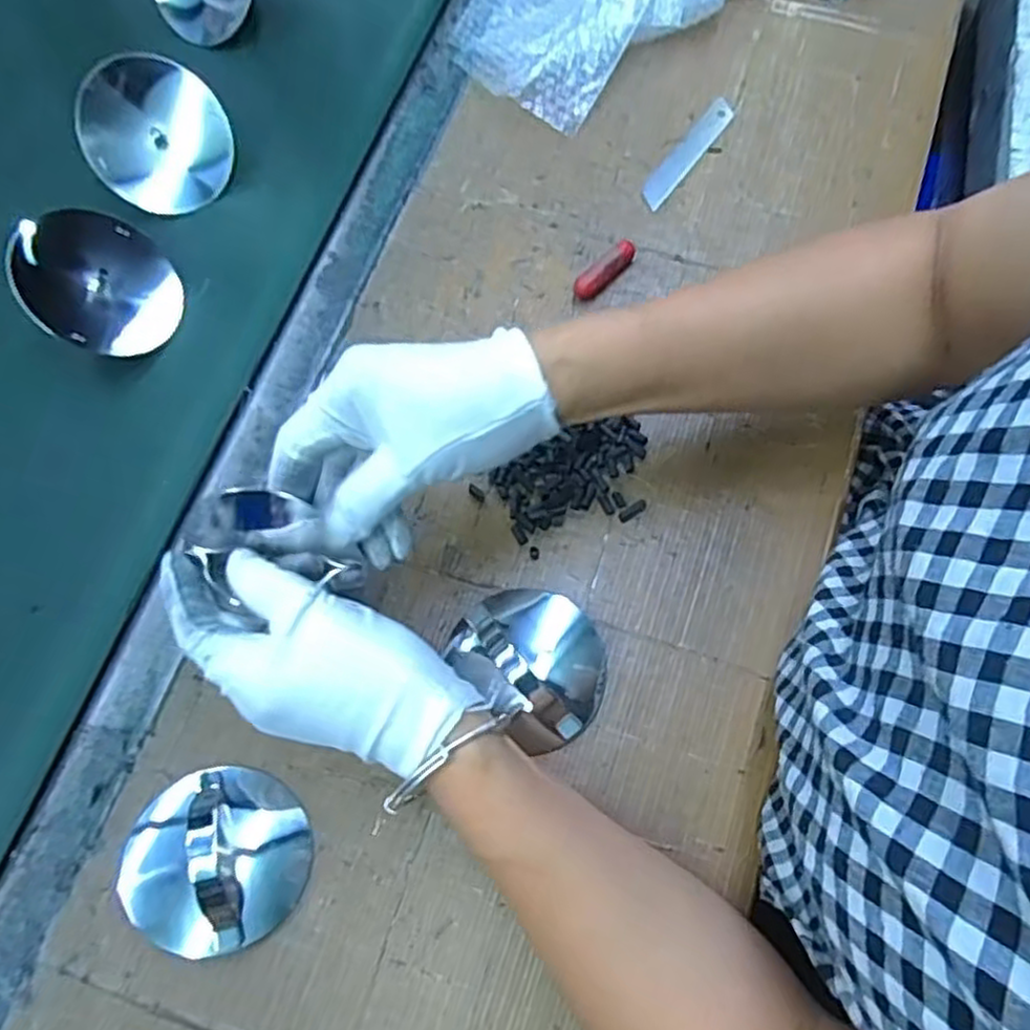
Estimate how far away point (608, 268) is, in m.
0.459
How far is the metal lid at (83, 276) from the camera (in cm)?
43.4
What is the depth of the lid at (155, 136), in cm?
47.0
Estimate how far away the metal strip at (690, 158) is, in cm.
50.0
